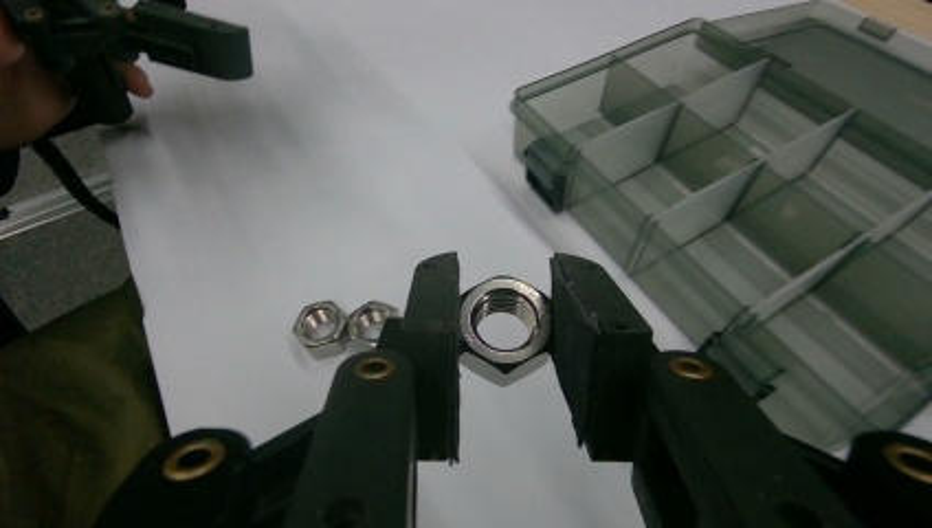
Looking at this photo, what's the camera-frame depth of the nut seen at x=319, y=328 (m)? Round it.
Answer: 0.20
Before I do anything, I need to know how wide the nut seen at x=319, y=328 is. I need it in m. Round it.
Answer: 0.02
